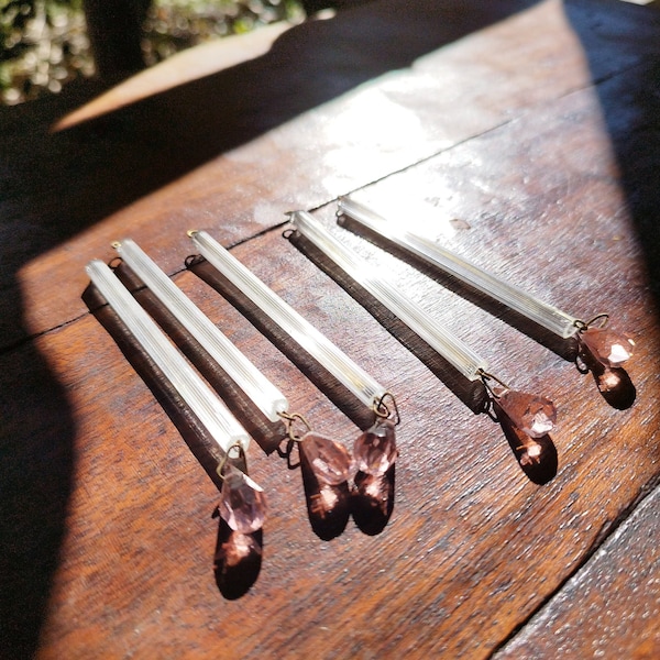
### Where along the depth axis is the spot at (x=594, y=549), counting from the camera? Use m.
It's about 0.230 metres away.

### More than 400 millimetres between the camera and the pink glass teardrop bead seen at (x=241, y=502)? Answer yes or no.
no

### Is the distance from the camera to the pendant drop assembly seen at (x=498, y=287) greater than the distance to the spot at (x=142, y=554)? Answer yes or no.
yes

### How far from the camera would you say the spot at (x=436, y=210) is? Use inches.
12.9 inches.

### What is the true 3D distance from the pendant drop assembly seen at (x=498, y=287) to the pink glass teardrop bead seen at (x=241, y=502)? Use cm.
Close to 9.9 centimetres.

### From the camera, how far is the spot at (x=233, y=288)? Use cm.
I'd estimate 29.4 centimetres.

